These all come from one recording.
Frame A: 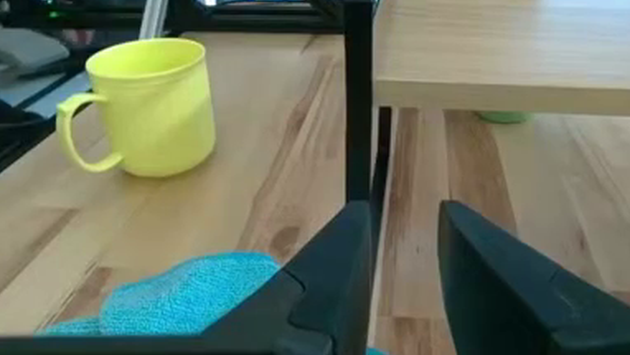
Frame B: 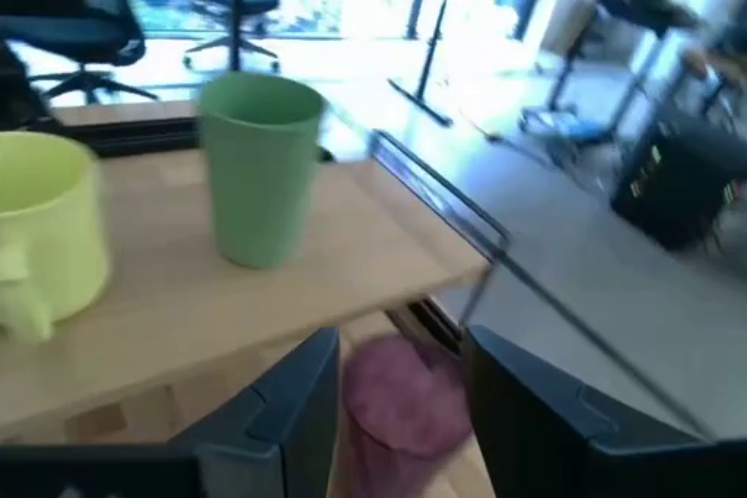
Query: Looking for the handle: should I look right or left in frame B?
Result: Left
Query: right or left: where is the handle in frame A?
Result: Left
